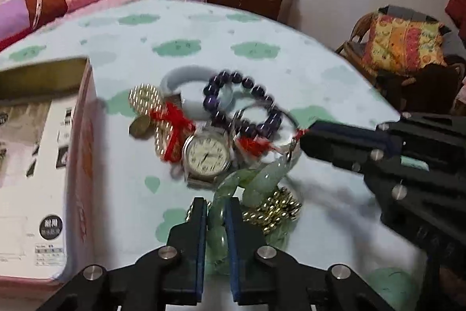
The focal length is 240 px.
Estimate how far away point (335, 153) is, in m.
0.120
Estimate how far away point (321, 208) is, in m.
0.164
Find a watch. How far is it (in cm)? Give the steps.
Pixel: (207, 148)
Edge pixels: (203, 127), (209, 187)
Size in the image = √((209 - 203)² + (187 - 127)²) = 60 px
Actual size ≈ 4.4 cm
Distance = focal length × actual size / size in the image = 240 × 4.4 / 60 = 17.6 cm
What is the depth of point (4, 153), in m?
0.156
